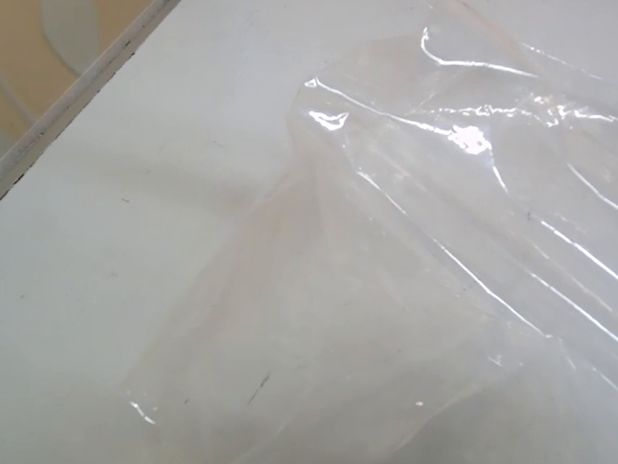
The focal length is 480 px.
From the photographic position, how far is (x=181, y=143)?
239 millimetres

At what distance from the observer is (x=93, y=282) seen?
0.639ft

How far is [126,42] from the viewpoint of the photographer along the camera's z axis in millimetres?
382

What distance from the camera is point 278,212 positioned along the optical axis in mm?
207

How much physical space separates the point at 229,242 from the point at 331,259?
0.043 meters

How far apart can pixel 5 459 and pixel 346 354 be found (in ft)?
0.375

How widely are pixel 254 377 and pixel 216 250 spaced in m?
0.056

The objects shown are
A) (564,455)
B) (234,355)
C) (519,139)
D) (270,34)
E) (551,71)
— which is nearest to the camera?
(564,455)

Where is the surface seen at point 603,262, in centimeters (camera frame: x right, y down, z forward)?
(11.5, 1.1, 17.7)

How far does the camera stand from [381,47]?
0.273 meters

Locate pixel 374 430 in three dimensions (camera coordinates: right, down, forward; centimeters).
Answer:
(2.1, 6.0, 14.9)

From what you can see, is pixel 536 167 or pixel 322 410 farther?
pixel 536 167

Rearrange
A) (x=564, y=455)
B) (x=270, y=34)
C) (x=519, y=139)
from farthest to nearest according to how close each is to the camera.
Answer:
1. (x=270, y=34)
2. (x=519, y=139)
3. (x=564, y=455)

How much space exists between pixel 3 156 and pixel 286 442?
25.9 centimetres

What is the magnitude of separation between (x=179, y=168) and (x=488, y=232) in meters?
0.140

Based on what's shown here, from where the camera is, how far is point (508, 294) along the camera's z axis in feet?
0.567

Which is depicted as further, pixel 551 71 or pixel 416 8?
pixel 416 8

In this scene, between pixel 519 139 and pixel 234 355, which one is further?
pixel 519 139

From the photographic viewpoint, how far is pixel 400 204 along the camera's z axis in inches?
8.02

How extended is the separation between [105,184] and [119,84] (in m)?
0.070

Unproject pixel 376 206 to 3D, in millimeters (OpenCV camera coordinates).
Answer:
(30, -10, 204)

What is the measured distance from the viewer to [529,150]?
21.6 centimetres

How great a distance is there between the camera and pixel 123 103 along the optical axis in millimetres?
260
